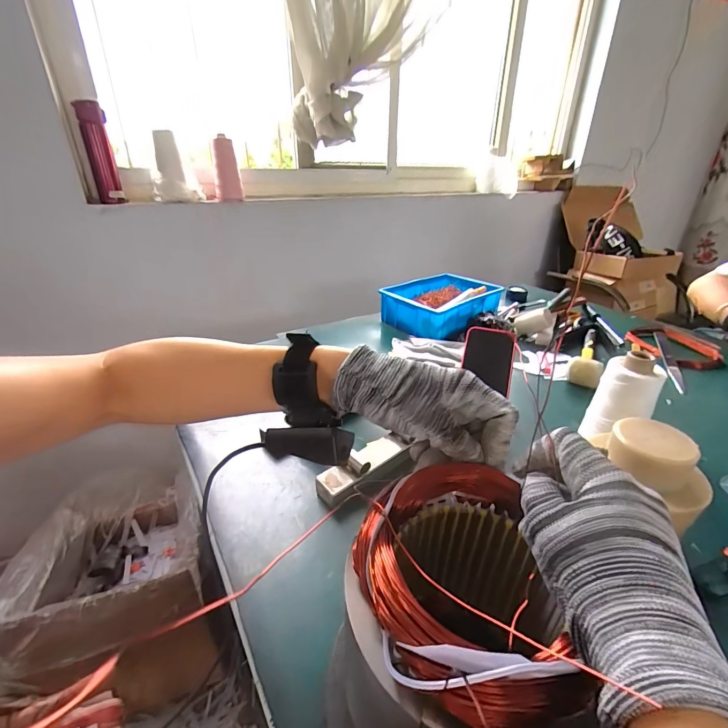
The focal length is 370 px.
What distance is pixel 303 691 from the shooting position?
0.295 metres

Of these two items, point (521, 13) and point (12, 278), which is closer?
point (12, 278)

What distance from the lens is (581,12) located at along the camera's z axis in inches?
66.46

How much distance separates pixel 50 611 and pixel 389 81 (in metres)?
1.620

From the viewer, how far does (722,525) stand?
1.416 ft

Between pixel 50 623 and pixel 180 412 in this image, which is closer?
pixel 180 412

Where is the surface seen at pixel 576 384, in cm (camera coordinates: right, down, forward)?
(40.8, 3.9, 71.5)

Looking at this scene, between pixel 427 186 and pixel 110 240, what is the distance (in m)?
1.162

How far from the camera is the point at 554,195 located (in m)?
1.724

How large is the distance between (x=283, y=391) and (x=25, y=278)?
5.305 ft

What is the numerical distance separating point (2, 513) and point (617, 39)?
2973 millimetres

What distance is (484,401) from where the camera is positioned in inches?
10.49

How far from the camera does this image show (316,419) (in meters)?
0.296

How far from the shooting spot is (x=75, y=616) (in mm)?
624

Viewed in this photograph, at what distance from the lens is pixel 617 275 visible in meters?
1.581

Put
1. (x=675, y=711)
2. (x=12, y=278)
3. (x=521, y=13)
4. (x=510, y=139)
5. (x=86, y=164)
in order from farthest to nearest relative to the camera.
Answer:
1. (x=510, y=139)
2. (x=521, y=13)
3. (x=12, y=278)
4. (x=86, y=164)
5. (x=675, y=711)

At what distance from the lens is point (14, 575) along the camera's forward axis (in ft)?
2.279

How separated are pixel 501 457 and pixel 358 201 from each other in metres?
1.232

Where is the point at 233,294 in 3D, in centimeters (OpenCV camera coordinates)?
(-48.1, -25.6, 137.9)

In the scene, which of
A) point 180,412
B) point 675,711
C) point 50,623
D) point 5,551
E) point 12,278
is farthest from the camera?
point 12,278

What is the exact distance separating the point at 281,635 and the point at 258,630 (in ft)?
0.070

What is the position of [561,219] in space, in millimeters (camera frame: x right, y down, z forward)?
(939, -685, 1773)

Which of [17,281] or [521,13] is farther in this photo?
[521,13]
